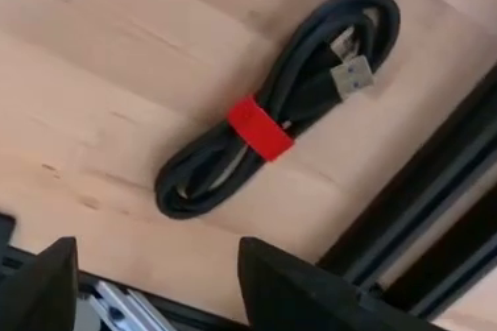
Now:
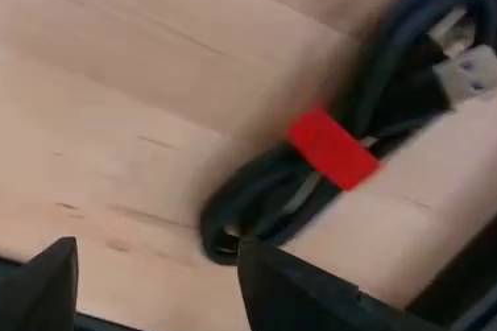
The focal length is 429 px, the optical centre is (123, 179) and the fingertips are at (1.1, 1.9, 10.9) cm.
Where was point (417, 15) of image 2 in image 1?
[319, 31]
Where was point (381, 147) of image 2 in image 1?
[294, 128]
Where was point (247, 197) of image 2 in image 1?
[193, 164]
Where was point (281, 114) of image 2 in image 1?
[223, 100]
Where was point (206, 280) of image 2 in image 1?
[161, 235]
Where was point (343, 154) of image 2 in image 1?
[267, 133]
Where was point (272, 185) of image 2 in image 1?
[212, 155]
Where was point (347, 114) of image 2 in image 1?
[266, 101]
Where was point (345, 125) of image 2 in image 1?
[266, 110]
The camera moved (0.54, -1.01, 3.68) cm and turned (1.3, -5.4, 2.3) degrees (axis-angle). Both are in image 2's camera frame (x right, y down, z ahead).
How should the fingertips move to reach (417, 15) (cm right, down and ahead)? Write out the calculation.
Match in image 1: (319, 31)
Lens distortion: small
Without the rotation = (319, 31) rotated by (-1.3, 5.4, -2.3) degrees = (362, 26)
Disparity in x = 362 − 417 = -55 px
Pixels from centre = 362 − 123 = 239 px
Depth = (focal length × move right − pixels from centre × move ahead) / disparity = (429 × 0.54 − 239 × 3.68) / (-55) = (231.66 − 879.52) / (-55) = -647.86 / (-55) = 11.8 cm
Right of the camera = (x − centre x) × depth / focal length = (417 − 123) × 11.8 / 429 = 8.1 cm
Down from the camera = (y − centre y) × depth / focal length = (15 − 179) × 11.8 / 429 = -4.5 cm
Offset = (right, down, depth) − fingertips = (8.1, -4.5, 11.8) − (1.1, 1.9, 10.9) = (7.0, -6.4, 0.9) cm
Between the fingers? no
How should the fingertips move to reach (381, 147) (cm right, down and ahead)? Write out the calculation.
Match in image 1: (294, 128)
Lens distortion: small
Without the rotation = (294, 128) rotated by (-1.3, 5.4, -2.3) degrees = (340, 128)
Disparity in x = 340 − 381 = -41 px
Pixels from centre = 340 − 123 = 217 px
Depth = (focal length × move right − pixels from centre × move ahead) / disparity = (429 × 0.54 − 217 × 3.68) / (-41) = (231.66 − 798.56) / (-41) = -566.9 / (-41) = 13.8 cm
Right of the camera = (x − centre x) × depth / focal length = (381 − 123) × 13.8 / 429 = 8.3 cm
Down from the camera = (y − centre y) × depth / focal length = (147 − 179) × 13.8 / 429 = -1.0 cm
Offset = (right, down, depth) − fingertips = (8.3, -1.0, 13.8) − (1.1, 1.9, 10.9) = (7.2, -2.9, 2.9) cm
Between the fingers? no
